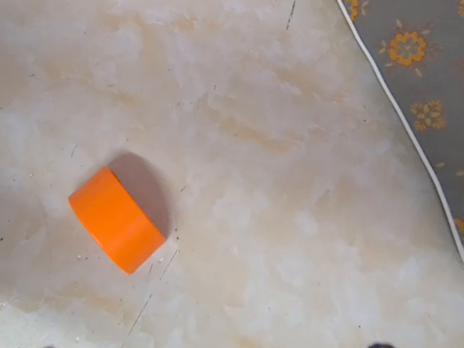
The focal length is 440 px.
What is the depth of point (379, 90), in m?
0.339
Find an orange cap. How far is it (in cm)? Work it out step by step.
Pixel: (121, 229)
Endpoints: (85, 183), (146, 260)
Apparent size = sqrt((146 - 85)^2 + (260 - 183)^2) = 98 px
True size ≈ 6.0 cm
Distance from the camera = focal length * true size / apparent size = 440 * 6.0 / 98 = 26.9 cm
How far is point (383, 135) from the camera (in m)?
0.331
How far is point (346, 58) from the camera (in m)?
0.344
